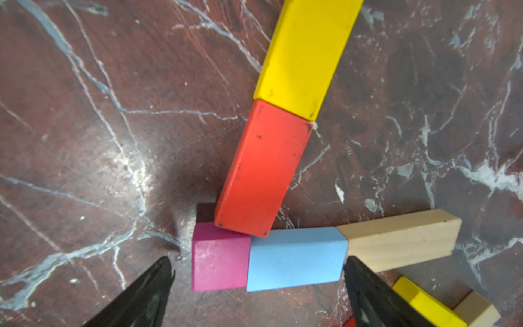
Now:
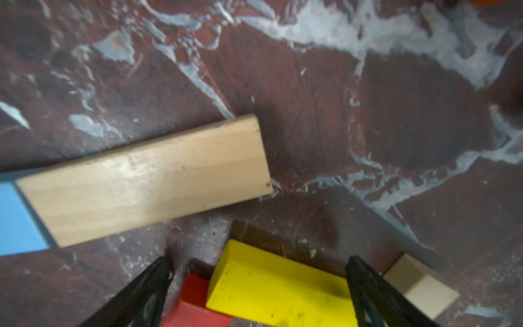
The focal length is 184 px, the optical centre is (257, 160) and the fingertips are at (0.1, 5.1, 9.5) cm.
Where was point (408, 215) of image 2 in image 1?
[481, 268]
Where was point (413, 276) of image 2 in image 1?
[484, 305]
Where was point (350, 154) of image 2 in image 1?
[471, 233]
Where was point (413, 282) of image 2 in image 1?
[483, 309]
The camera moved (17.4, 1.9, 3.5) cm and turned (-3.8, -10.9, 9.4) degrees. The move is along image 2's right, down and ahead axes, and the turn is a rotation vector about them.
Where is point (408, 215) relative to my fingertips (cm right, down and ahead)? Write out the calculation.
In image 1: (481, 268)
Lens distortion: small
With the camera's turn undone = (481, 268) rotated by (3.8, 10.9, -9.4) degrees = (604, 233)
Parallax in x = 604 - 408 = 196 px
Pixels from centre = 604 - 257 = 347 px
Depth = (focal length * move right - pixels from centre * move ahead) / parallax = (184 * 17.4 - 347 * 3.5) / 196 = (3201.6 - 1214.5) / 196 = 1987.1 / 196 = 10.1 cm
Right of the camera: about 8.3 cm
Down from the camera: about 2.9 cm
Offset = (right, down, depth) - fingertips = (8.3, 2.9, 10.1) - (0.1, 5.1, 9.5) = (8.2, -2.2, 0.6) cm
If I closed now, would that point be between the fingertips? no
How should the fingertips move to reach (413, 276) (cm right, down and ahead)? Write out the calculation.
In image 1: (484, 305)
Lens distortion: small
With the camera's turn undone = (484, 305) rotated by (3.8, 10.9, -9.4) degrees = (613, 278)
Parallax in x = 613 - 413 = 200 px
Pixels from centre = 613 - 257 = 356 px
Depth = (focal length * move right - pixels from centre * move ahead) / parallax = (184 * 17.4 - 356 * 3.5) / 200 = (3201.6 - 1246) / 200 = 1955.6 / 200 = 9.8 cm
Right of the camera: about 8.3 cm
Down from the camera: about 5.8 cm
Offset = (right, down, depth) - fingertips = (8.3, 5.8, 9.8) - (0.1, 5.1, 9.5) = (8.2, 0.7, 0.3) cm
If I closed now, would that point be between the fingertips? no
